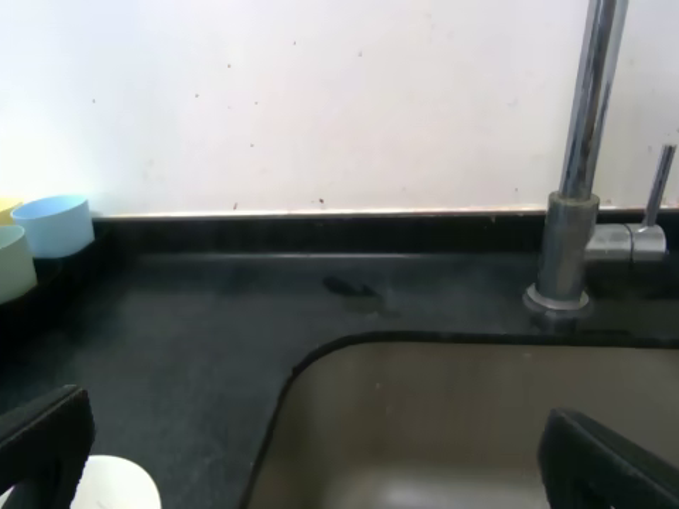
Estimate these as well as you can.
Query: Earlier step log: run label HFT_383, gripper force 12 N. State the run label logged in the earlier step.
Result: HFT_383
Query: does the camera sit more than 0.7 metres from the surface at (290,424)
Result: no
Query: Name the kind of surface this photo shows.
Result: A black countertop with a sink
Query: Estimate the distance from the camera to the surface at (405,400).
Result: approx. 0.316 metres
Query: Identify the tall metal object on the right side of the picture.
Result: It is a faucet with a side lever.
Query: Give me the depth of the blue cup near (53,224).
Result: approx. 0.455 metres
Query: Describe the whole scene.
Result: A dark countertop with a built-in sink runs along a pale wall marked with small dark specks. A metal faucet stands at the right, and a few pastel cups sit at the left edge. Two dark gripper fingers reach in from the lower corners, with part of a round white object near the left one.
